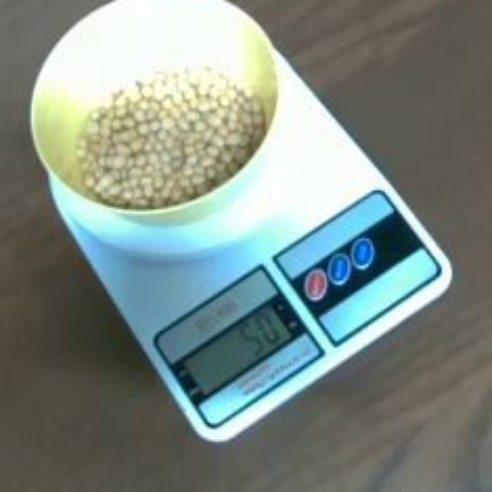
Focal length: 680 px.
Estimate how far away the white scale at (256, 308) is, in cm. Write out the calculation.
Actual size: about 15.2 cm
Edge pixels: (125, 321), (369, 159)
Apparent size = sqrt((369 - 125)^2 + (321 - 159)^2) = 293 px
Depth = focal length * actual size / apparent size = 680 * 15.2 / 293 = 35.3 cm
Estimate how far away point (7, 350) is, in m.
0.37
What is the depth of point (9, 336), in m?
0.37
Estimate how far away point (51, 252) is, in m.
0.39
